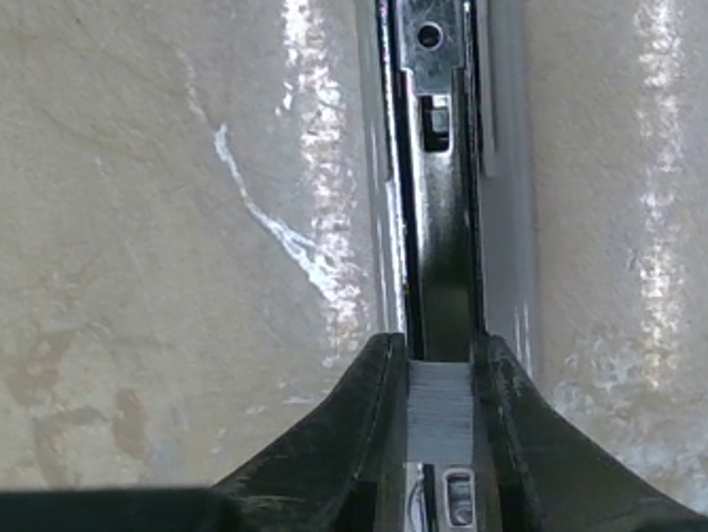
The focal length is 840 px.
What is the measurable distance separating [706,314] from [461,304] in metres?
0.066

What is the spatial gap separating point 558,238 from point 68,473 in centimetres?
14.0

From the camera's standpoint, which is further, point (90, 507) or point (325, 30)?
point (325, 30)

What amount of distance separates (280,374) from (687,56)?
116 millimetres

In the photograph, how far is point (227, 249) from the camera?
0.638 ft

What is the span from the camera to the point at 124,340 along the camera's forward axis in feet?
0.682

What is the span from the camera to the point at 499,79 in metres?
0.161

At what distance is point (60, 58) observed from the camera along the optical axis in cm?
18.7

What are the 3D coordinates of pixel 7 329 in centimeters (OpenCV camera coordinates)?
(-8.4, 1.5, 21.3)

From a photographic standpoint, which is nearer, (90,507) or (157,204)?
(90,507)

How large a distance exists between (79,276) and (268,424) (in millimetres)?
57

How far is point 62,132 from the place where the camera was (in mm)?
192

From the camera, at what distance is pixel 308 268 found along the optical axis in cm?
19.2

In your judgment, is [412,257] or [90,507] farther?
[412,257]

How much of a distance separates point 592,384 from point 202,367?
93 mm

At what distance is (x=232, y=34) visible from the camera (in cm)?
17.8

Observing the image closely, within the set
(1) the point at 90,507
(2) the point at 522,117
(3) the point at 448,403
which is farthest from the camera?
(2) the point at 522,117

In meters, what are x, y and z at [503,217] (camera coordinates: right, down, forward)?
(0.030, -0.010, 0.168)

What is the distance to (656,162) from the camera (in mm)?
169

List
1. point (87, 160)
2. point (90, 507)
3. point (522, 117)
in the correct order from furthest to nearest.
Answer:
point (87, 160) → point (522, 117) → point (90, 507)

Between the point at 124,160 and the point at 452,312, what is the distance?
0.285 ft

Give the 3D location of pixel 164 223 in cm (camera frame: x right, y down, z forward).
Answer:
(-4.3, -1.0, 19.5)

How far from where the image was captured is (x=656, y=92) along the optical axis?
0.540 feet
